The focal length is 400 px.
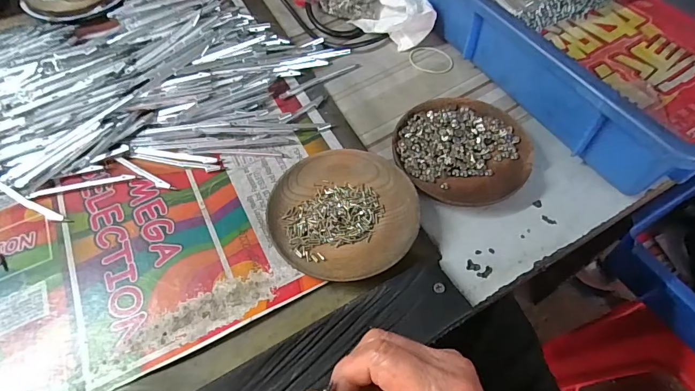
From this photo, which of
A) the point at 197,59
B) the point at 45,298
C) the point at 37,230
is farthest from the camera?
the point at 197,59

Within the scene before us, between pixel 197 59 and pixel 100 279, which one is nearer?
pixel 100 279

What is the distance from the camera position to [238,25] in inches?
16.22

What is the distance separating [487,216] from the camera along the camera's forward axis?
0.33 metres

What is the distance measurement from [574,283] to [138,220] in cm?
88.7

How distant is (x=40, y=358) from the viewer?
0.888 feet

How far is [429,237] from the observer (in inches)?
12.60

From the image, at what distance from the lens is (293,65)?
0.42m

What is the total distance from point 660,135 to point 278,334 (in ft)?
0.96

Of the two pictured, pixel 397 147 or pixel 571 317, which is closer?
pixel 397 147

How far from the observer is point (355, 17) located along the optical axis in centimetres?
46.3

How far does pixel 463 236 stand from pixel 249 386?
0.19 meters

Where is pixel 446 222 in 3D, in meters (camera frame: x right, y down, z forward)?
(0.081, 0.022, 0.326)

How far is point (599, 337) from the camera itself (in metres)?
0.61

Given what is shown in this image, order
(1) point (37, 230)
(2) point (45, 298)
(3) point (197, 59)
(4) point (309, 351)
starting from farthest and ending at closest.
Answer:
(3) point (197, 59)
(1) point (37, 230)
(2) point (45, 298)
(4) point (309, 351)

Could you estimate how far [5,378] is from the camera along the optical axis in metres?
0.27

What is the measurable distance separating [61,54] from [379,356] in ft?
1.36

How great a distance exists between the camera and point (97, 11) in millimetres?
463

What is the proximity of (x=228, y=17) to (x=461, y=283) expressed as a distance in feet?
1.12

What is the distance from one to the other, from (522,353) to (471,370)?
290 millimetres

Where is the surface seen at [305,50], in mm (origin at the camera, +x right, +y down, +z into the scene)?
(-45, -154, 427)

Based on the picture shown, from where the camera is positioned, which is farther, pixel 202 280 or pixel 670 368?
pixel 670 368

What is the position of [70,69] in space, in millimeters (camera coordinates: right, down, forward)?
(-260, -118, 378)
